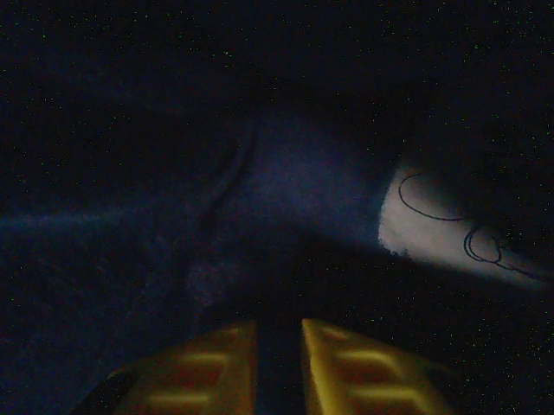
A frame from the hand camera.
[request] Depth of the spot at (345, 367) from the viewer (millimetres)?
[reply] 72 millimetres
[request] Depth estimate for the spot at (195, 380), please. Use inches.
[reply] 2.9 inches
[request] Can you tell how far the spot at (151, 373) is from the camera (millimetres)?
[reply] 65 millimetres
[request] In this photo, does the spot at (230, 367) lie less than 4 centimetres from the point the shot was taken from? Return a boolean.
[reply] False
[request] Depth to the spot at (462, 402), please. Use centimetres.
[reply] 5.5 centimetres
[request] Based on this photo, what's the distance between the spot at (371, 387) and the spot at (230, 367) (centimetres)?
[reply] 2.6 centimetres
